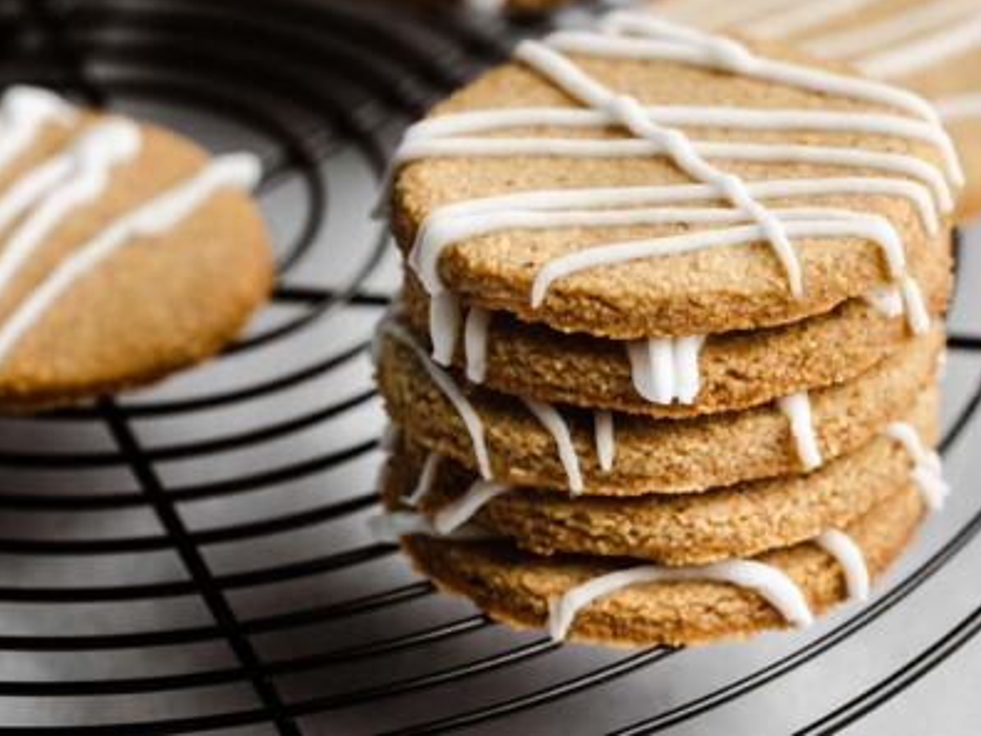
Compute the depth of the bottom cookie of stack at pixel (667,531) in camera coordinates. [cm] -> 37.2 cm.
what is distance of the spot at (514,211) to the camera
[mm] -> 369 mm.
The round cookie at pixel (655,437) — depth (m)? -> 0.367 m.
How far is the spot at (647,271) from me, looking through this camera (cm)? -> 36.1 cm.
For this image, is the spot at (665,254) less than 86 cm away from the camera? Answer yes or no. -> Yes.
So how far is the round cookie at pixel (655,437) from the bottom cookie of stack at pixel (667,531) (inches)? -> 0.5 in.
